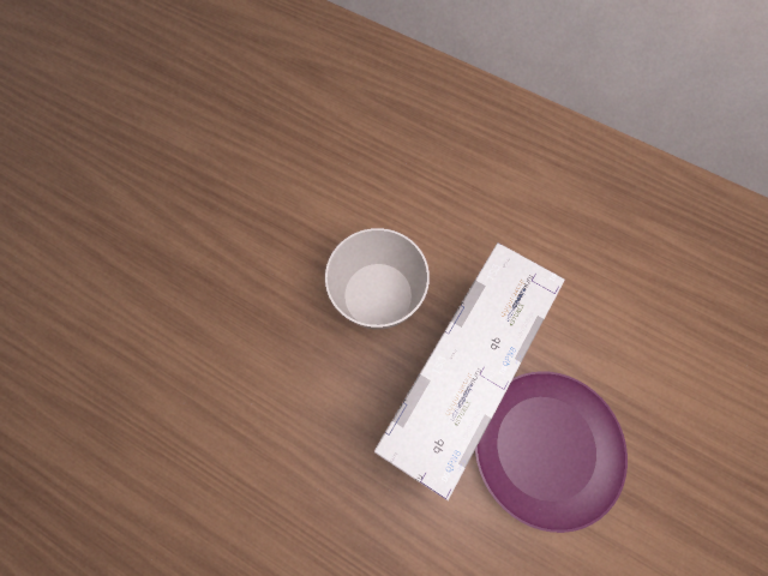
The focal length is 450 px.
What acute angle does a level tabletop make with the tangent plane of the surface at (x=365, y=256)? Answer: Approximately 78 deg
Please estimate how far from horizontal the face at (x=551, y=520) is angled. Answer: Approximately 27 deg
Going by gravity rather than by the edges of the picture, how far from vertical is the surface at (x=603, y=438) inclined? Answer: Approximately 70 deg
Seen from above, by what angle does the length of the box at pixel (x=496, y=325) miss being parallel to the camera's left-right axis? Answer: Approximately 58 deg
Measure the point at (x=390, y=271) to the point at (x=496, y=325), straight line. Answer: Approximately 15 centimetres
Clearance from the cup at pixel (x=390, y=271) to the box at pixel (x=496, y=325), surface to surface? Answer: Approximately 3 centimetres
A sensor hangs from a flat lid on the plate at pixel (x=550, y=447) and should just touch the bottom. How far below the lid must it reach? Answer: Approximately 1 centimetre
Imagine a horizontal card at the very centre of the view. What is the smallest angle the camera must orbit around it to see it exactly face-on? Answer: Approximately 17 deg
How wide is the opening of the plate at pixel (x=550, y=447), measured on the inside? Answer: Approximately 14 centimetres
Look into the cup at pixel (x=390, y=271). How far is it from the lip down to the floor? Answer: Approximately 6 centimetres
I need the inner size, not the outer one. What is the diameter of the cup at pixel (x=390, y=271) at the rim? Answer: Approximately 9 centimetres
